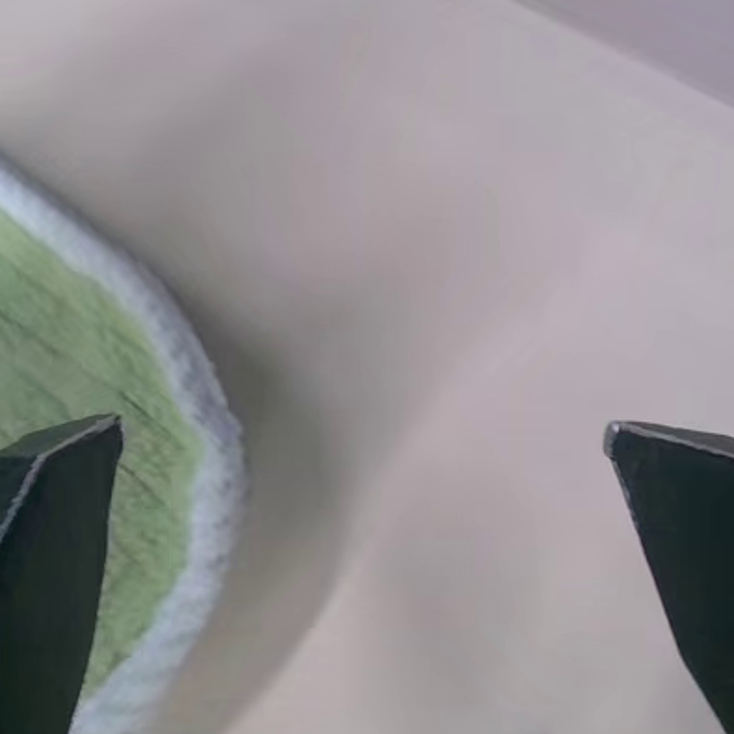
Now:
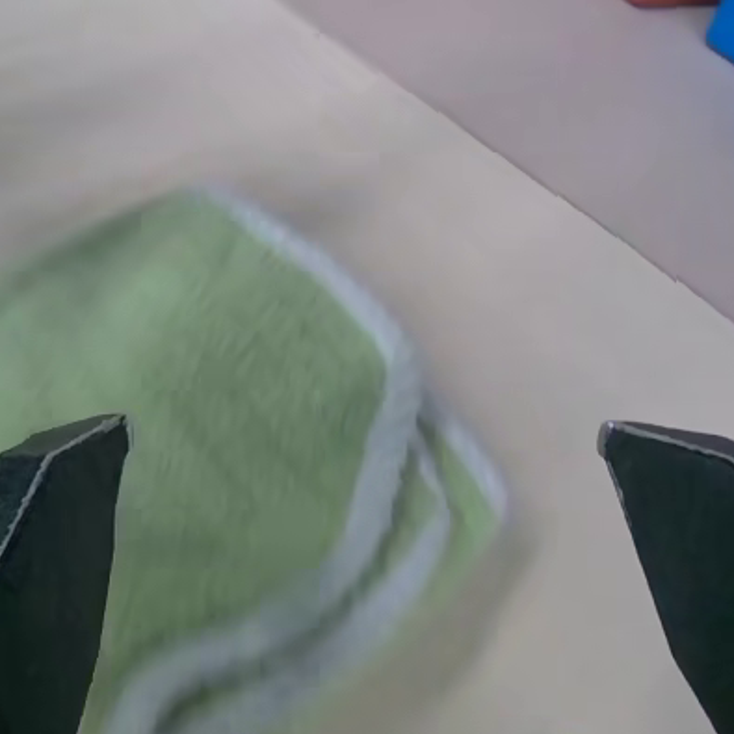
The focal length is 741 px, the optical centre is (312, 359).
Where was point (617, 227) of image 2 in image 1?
out of view
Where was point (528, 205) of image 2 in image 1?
out of view
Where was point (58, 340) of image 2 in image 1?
out of view
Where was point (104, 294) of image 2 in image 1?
out of view
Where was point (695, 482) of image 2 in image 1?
on the gripper
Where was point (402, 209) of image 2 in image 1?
out of view
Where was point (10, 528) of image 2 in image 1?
on the gripper
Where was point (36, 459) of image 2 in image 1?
on the gripper
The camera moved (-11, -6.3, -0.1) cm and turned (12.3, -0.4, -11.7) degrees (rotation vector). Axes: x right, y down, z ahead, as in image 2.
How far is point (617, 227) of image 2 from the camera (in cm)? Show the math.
In image 1: out of view, so can't triangulate
Estimated depth ≈ 30.6 cm
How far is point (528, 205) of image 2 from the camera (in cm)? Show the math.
In image 1: out of view, so can't triangulate
Estimated depth ≈ 30.7 cm
